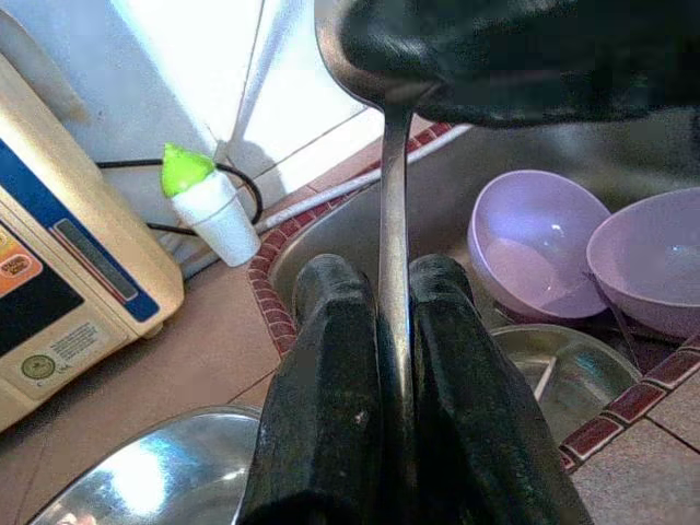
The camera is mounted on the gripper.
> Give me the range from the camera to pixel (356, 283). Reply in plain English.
Pixel (356, 283) lies at roughly 3.4 in from the camera.
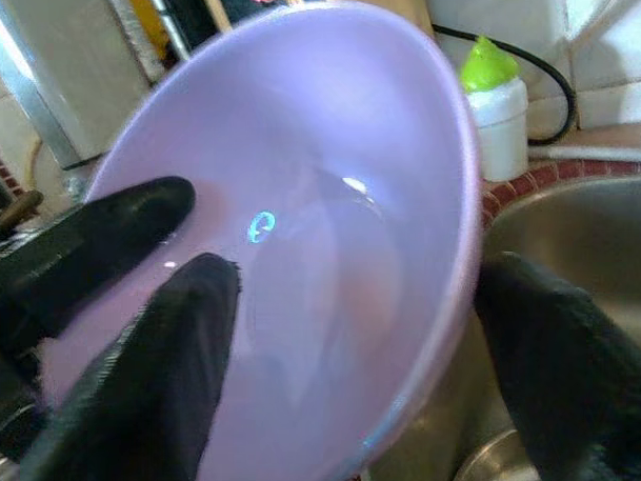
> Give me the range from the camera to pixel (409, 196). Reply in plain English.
Pixel (409, 196) lies at roughly 5.4 in from the camera.
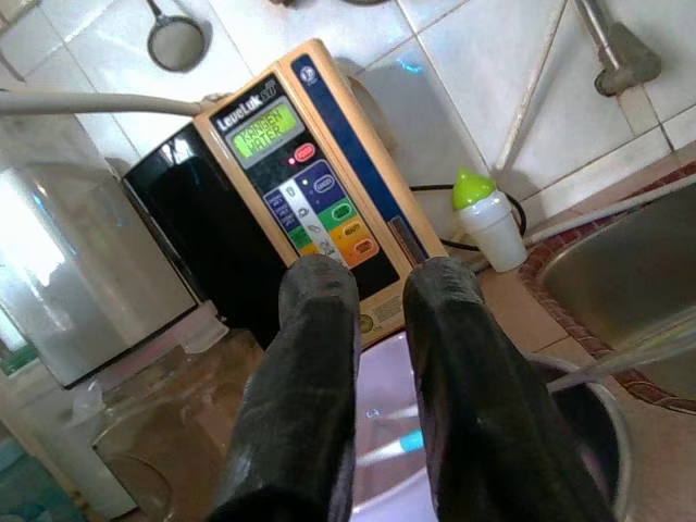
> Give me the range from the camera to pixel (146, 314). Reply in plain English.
Pixel (146, 314) lies at roughly 12.5 in from the camera.
